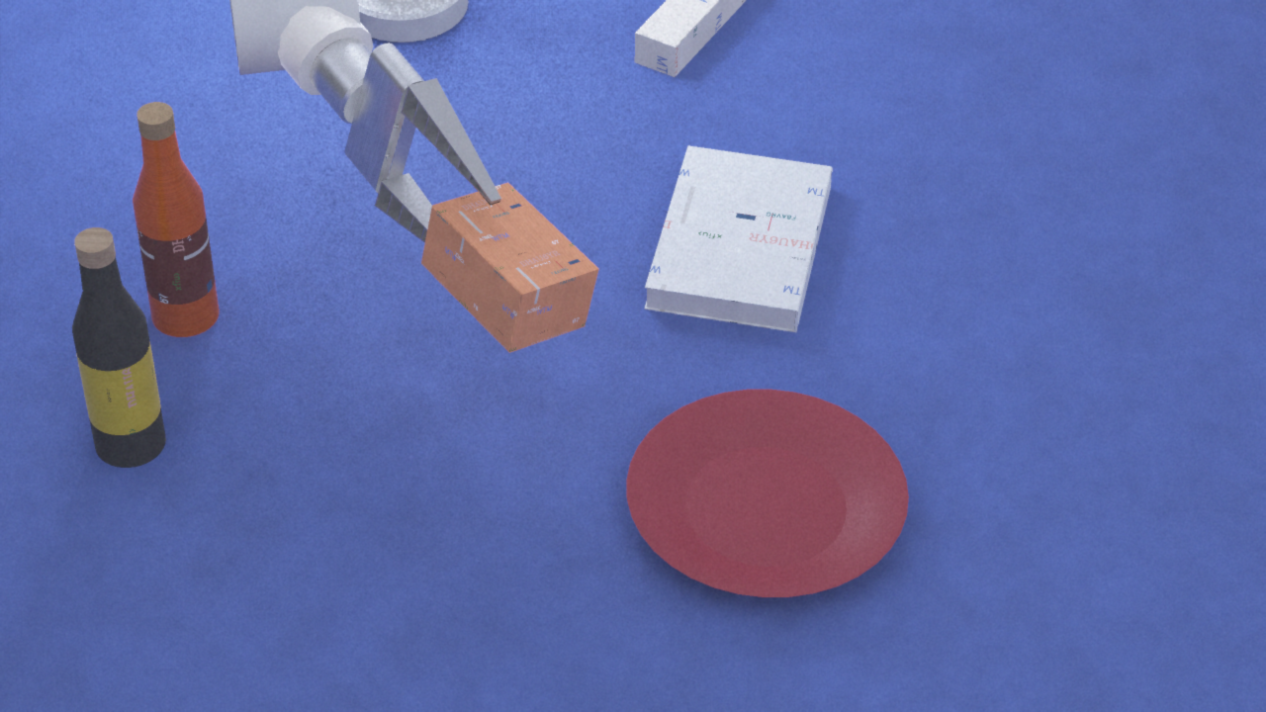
[INFO] measured depth of the box @ (509, 267) (feet): 6.6
[INFO] point-to-point distance the book @ (739, 238)–the point at (132, 396) (feet): 1.9
[INFO] the point at (626, 195) to the box @ (509, 267) dist (feet): 1.2
[INFO] the point at (446, 329) distance from lens (feet): 7.4
[INFO] range to the bottle @ (172, 231) (feet): 7.0
